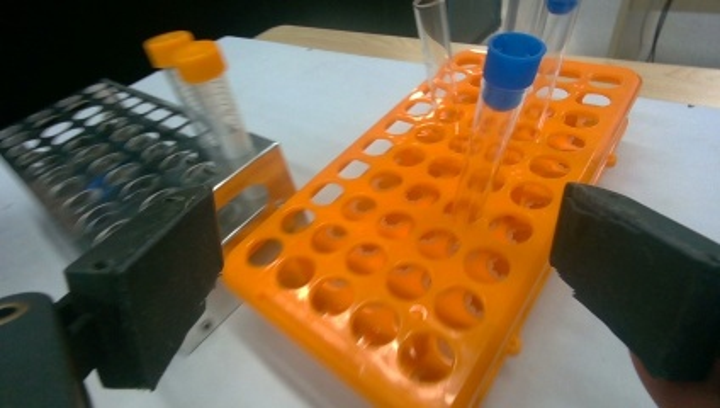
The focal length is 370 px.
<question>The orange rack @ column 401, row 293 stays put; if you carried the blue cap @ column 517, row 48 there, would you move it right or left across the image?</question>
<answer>left</answer>
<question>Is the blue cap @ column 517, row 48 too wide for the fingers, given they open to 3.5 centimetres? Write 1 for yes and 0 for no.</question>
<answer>0</answer>
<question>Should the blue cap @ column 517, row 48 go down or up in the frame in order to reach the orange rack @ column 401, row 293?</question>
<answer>down</answer>
